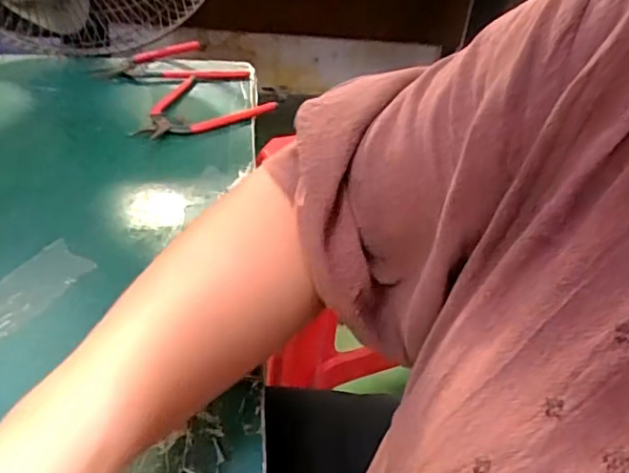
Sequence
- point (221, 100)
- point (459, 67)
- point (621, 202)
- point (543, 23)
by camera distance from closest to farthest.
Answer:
1. point (621, 202)
2. point (543, 23)
3. point (459, 67)
4. point (221, 100)

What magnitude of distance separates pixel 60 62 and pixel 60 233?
328 mm

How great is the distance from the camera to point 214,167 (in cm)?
52.6

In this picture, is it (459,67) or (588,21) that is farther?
(459,67)

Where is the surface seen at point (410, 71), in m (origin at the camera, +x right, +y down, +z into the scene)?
(0.054, -0.093, 0.326)

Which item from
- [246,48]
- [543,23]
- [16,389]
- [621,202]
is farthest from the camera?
[246,48]

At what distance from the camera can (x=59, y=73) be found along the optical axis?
2.109ft

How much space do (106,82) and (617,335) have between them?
589 mm

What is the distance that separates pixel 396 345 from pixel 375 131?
127mm

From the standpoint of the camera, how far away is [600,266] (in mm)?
199

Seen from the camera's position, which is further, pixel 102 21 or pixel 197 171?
pixel 102 21

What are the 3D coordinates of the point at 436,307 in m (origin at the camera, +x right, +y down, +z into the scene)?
(0.058, 0.034, 0.276)

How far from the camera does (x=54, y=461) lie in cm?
19.9

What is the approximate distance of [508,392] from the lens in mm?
213

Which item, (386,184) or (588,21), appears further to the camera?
(386,184)

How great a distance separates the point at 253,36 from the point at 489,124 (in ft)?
7.16

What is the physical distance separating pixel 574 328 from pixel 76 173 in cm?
43.0

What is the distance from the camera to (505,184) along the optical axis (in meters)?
0.23

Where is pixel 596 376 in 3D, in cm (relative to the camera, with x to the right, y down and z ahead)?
(9.2, 4.6, 19.1)

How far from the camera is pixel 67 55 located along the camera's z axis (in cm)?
68.9

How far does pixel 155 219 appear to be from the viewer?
1.499 ft

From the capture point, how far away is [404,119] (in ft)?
0.91

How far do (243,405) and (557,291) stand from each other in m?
0.19
